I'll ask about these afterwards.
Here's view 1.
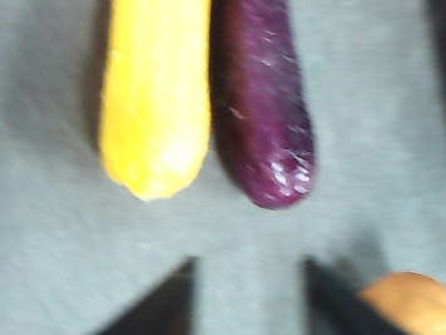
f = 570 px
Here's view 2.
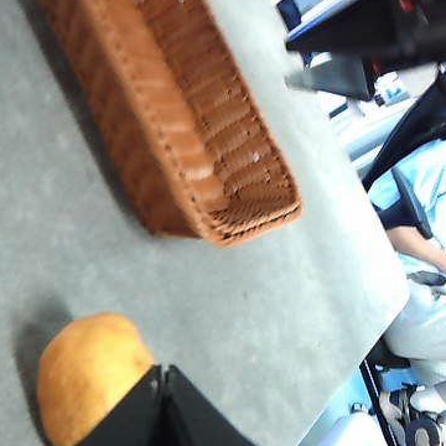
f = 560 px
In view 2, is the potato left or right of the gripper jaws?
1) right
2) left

2

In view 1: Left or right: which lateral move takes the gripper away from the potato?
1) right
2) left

2

